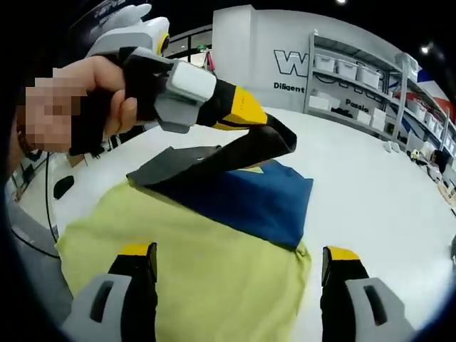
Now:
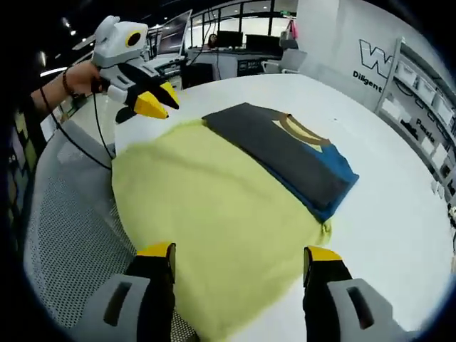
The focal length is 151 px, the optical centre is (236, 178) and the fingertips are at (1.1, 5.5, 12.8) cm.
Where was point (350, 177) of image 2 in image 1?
[304, 184]
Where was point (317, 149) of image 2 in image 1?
[257, 172]
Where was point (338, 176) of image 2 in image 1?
[291, 189]
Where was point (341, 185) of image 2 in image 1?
[298, 198]
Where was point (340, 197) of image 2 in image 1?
[302, 211]
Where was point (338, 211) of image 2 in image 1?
[307, 228]
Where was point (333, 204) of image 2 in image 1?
[297, 223]
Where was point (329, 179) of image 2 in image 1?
[282, 197]
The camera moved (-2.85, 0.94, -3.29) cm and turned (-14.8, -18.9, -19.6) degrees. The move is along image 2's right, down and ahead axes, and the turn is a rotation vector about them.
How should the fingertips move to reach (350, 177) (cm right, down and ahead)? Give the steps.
In image 1: (304, 184)
Lens distortion: too large to triangulate
Estimated depth ≈ 23.2 cm
Right of the camera ≈ 22.2 cm
Down from the camera ≈ -0.2 cm
From the fingertips = (right, down, depth) - fingertips = (22.2, -0.2, 23.2) - (1.1, 5.5, 12.8) = (21.1, -5.7, 10.4) cm
Between the fingers? no
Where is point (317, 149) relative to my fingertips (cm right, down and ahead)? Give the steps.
In image 1: (257, 172)
Lens distortion: too large to triangulate
Estimated depth ≈ 28.0 cm
Right of the camera ≈ 16.9 cm
Down from the camera ≈ -5.9 cm
From the fingertips = (right, down, depth) - fingertips = (16.9, -5.9, 28.0) - (1.1, 5.5, 12.8) = (15.8, -11.4, 15.2) cm
Between the fingers? no
